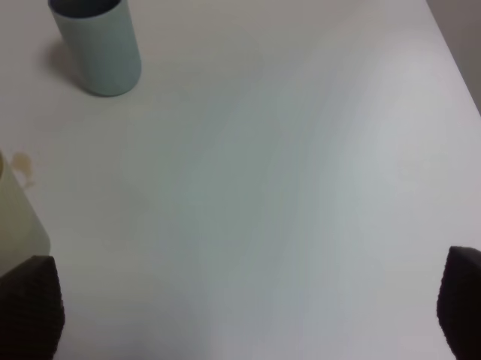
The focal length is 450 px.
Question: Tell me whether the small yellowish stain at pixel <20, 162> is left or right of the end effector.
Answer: Easy: left.

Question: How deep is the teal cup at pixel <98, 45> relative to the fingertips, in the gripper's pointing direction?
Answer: 32.3 centimeters.

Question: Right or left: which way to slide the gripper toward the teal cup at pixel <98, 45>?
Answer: Left.

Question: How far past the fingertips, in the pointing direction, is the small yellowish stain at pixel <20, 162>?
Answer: About 29.6 centimeters.

